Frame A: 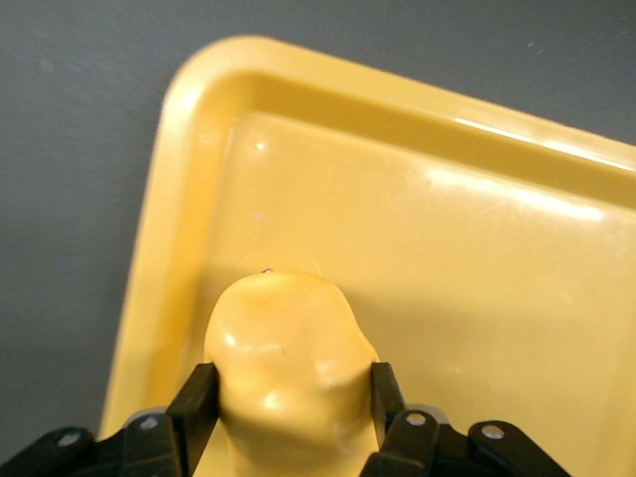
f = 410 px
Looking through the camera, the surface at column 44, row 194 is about 0.198 m away.
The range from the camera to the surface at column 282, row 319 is 0.148 m.
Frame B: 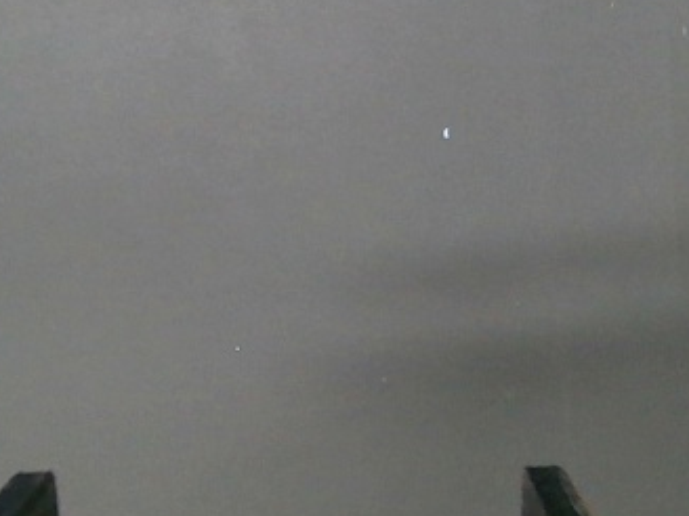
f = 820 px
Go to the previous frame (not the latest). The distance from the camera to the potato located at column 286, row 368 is 0.141 m.
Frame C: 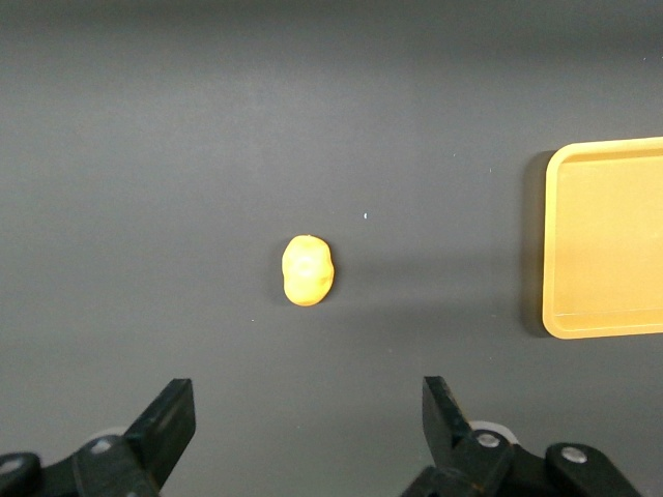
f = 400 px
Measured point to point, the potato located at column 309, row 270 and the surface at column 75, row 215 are 0.338 m apart.
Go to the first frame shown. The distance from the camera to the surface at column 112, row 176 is 0.202 m.
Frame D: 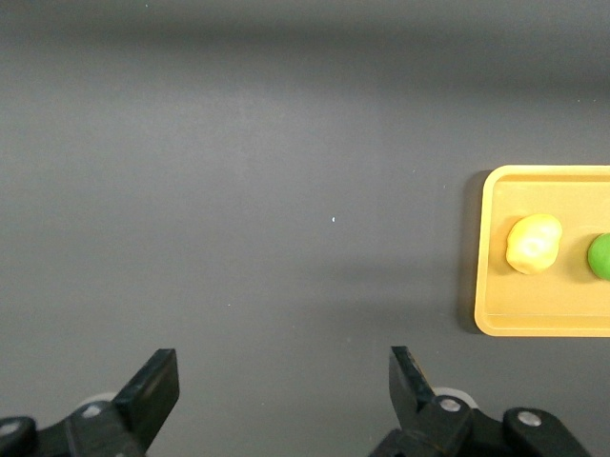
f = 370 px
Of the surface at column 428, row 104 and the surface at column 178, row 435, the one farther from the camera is the surface at column 178, row 435.
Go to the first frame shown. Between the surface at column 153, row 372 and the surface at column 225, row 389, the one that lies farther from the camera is the surface at column 153, row 372.
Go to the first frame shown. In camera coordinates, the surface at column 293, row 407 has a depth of 0.138 m.
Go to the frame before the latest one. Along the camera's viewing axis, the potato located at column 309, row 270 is 0.515 m out.
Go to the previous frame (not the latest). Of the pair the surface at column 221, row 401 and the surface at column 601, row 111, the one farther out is the surface at column 221, row 401.
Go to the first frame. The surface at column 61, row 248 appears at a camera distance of 0.202 m.
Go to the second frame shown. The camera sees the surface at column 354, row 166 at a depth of 0.579 m.
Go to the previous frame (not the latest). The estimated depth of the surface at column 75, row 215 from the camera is 0.552 m.
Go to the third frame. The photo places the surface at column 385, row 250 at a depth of 0.562 m.
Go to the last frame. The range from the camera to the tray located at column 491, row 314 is 0.597 m.
